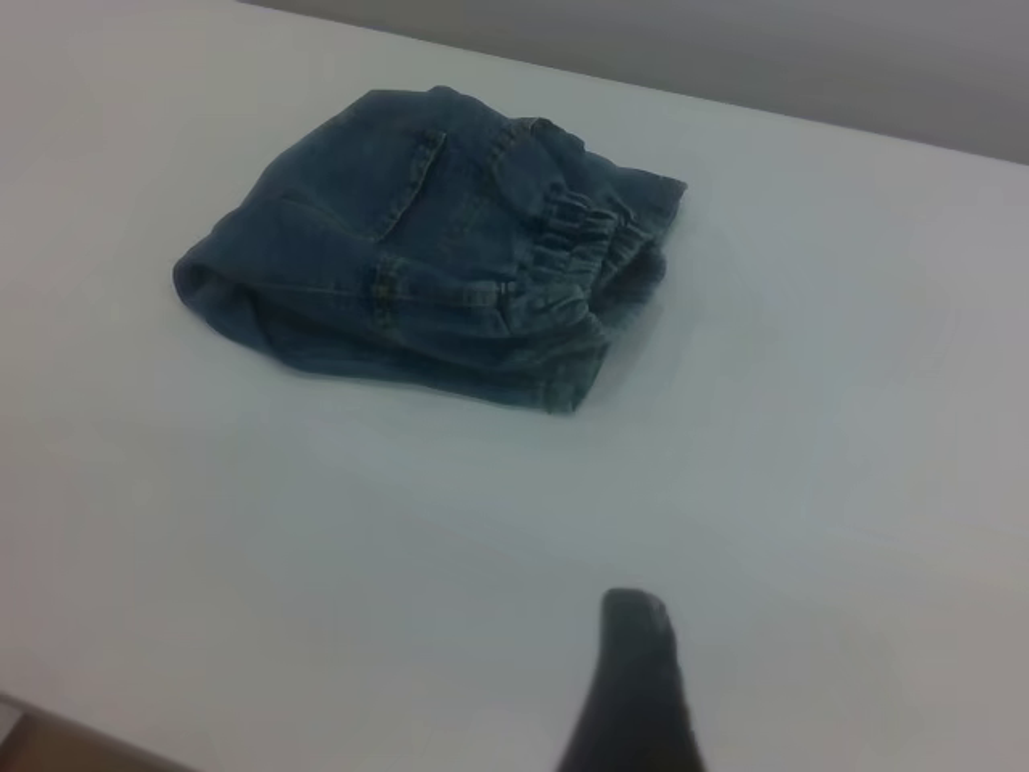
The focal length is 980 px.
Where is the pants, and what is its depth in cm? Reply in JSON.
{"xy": [401, 258], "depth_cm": 56.1}
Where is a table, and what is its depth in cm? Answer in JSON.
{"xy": [322, 563], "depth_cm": 50.3}
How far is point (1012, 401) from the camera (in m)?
0.570
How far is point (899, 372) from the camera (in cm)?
58.5
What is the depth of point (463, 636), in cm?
47.7
